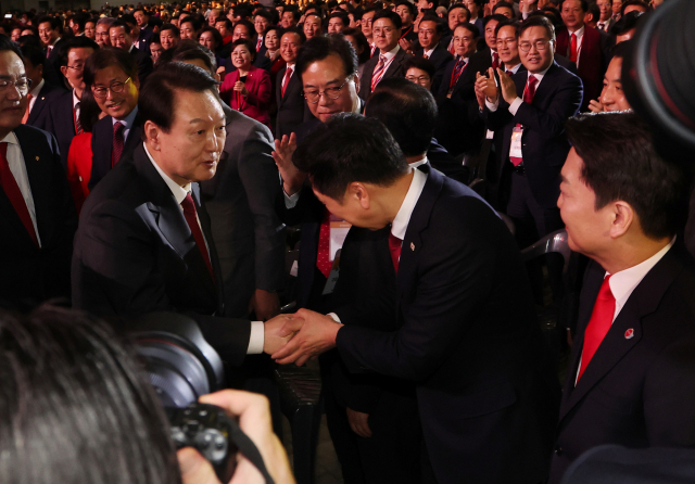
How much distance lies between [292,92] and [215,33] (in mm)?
2528

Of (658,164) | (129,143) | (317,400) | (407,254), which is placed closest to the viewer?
(658,164)

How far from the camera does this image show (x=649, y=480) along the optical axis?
0.60m

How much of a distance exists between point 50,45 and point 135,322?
29.7ft

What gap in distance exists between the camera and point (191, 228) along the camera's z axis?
1861 millimetres

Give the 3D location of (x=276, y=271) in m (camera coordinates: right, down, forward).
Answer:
(-0.29, 0.12, 2.40)

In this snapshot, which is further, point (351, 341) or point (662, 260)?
point (351, 341)

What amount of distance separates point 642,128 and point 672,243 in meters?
0.25

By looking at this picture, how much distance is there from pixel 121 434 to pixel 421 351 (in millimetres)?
1066

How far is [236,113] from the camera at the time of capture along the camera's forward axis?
2.58 metres

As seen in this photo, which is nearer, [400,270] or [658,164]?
[658,164]

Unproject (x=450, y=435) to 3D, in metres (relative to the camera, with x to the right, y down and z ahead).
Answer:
(0.27, 0.51, 1.56)

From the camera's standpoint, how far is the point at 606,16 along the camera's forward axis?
296 inches

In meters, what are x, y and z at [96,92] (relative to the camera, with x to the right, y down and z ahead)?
(-1.23, -0.73, 2.93)

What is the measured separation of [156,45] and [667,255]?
7.46 m

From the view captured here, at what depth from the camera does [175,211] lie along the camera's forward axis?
1.73 m

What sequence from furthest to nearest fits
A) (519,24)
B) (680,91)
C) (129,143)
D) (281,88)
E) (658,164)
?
1. (281,88)
2. (519,24)
3. (129,143)
4. (658,164)
5. (680,91)

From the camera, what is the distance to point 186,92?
5.99 ft

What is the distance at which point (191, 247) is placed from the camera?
5.81ft

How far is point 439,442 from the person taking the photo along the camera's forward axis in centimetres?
158

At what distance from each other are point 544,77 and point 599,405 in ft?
9.53

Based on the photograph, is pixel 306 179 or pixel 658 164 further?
pixel 306 179

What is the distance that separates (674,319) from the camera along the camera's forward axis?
113 centimetres
